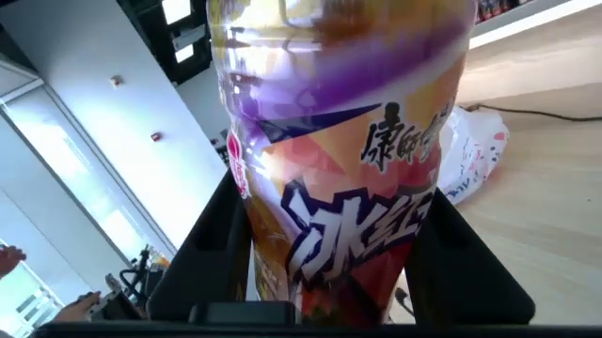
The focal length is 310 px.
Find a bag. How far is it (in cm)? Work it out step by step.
Position in the image: (473, 137)
Edge pixels: (466, 196), (477, 113)
Size in pixels = √((477 - 466)² + (196 - 113)²) = 84 px
Real size ≈ 12.6 cm
Distance from the camera = focal length × real size / size in pixels = 310 × 12.6 / 84 = 46.5 cm
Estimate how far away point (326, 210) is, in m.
0.07
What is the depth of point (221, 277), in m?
0.07
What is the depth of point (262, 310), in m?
0.06
